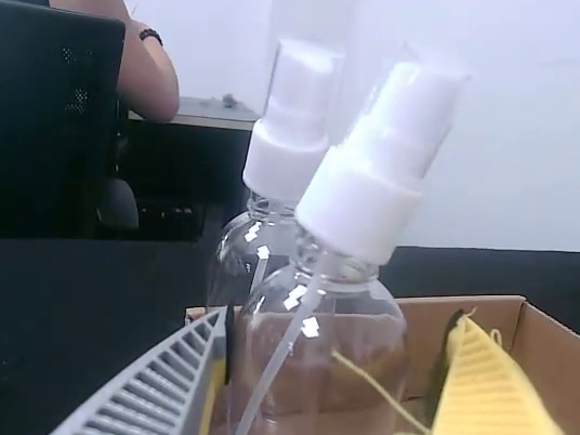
Compared to the spot at pixel (77, 274), how much farther from the lens is the spot at pixel (218, 65)?
approx. 168.1 cm
I'd like to know which is nearer the camera: the spot at pixel (449, 256) or the spot at pixel (109, 401).
the spot at pixel (109, 401)
The spot at pixel (208, 92) is further than the spot at pixel (27, 110) by how much?
approx. 151.0 cm
quick q: the spot at pixel (244, 41) under 500 cm from the cam? (yes/no)
yes
Please determine how far apart the spot at pixel (449, 256) and the spot at pixel (218, 65) are.
approx. 173.6 cm
distance from the spot at pixel (27, 110) to the spot at pixel (244, 41)?
approx. 158.6 cm
